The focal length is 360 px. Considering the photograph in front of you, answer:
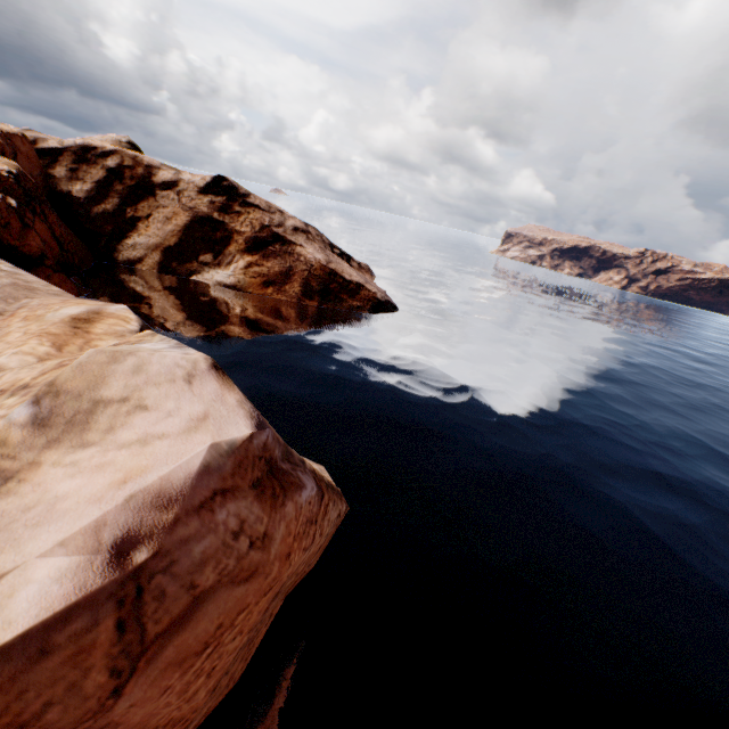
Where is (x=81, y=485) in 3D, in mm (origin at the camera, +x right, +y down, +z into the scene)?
(-2941, 1260, 3787)

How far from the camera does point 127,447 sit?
13.8ft

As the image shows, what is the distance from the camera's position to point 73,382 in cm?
461

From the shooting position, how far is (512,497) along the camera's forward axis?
54.0 feet

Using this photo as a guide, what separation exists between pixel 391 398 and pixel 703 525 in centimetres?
1644

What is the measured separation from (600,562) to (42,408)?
58.2 ft

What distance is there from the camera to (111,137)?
38.7 metres

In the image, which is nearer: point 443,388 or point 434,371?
point 443,388

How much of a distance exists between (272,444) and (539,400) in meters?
25.8

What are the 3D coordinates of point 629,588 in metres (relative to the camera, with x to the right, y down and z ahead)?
(9.64, 8.15, 13.27)

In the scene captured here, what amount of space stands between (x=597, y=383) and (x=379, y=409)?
23.8 meters

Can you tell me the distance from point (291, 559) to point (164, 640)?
175 cm

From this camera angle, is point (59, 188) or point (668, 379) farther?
point (668, 379)

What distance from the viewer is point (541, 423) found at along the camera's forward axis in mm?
23625

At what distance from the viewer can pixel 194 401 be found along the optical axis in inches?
187

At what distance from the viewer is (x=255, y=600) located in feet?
15.5

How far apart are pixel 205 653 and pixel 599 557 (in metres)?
15.5

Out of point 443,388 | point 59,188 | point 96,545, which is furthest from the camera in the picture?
point 59,188

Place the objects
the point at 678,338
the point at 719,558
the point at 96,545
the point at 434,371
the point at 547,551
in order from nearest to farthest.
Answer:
the point at 96,545, the point at 547,551, the point at 719,558, the point at 434,371, the point at 678,338

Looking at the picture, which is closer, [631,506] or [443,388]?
[631,506]

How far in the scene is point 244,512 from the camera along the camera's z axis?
450 centimetres

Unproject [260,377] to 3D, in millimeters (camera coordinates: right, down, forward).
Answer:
(-6085, 765, 21281)

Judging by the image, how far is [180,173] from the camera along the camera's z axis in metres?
36.1
